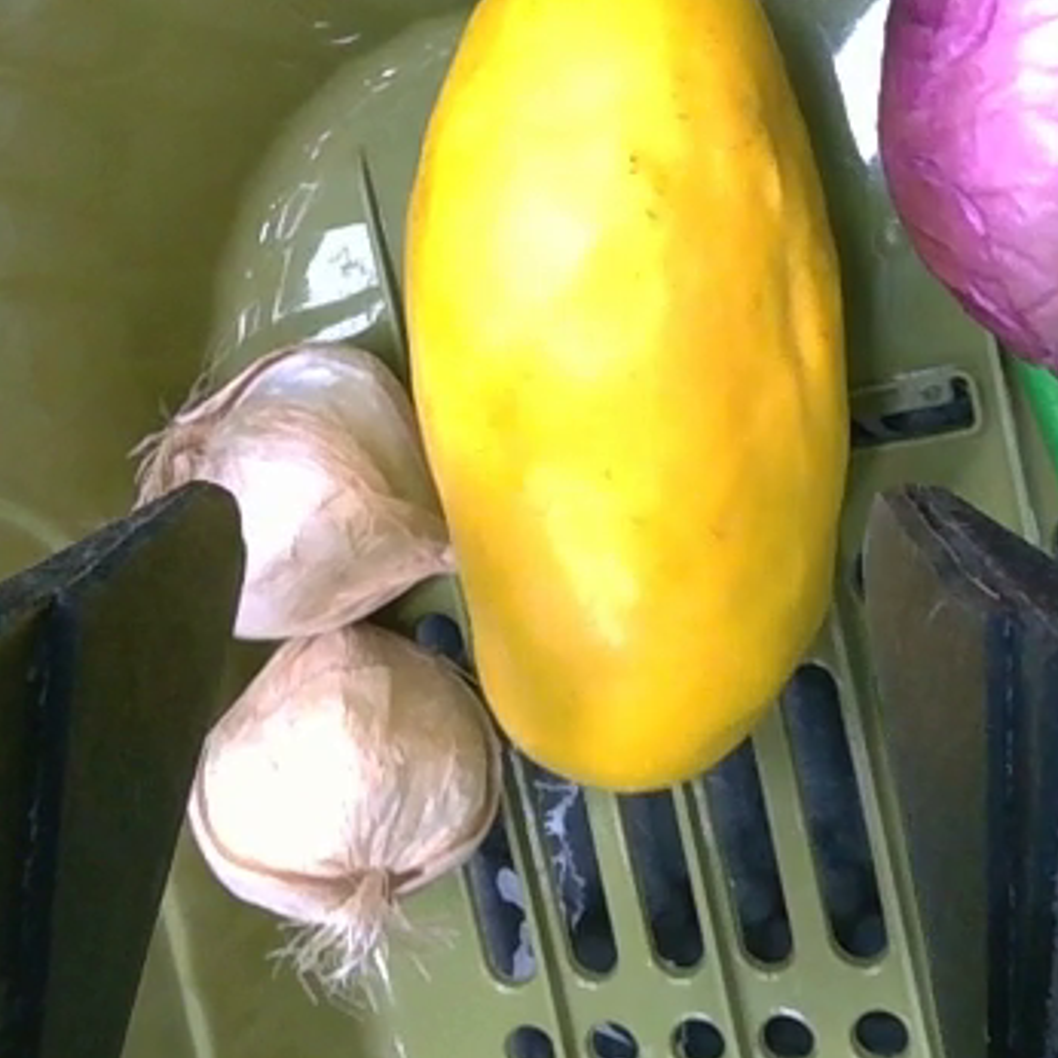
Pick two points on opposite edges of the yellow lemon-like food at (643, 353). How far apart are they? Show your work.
Actual size ≈ 5.8 cm
Opposite edges: (412, 384), (843, 328)
Size in pixels = √((843 - 412)² + (384 - 328)²) = 435 px
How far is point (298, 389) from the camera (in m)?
0.202
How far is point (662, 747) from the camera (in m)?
0.178
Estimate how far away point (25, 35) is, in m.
0.165
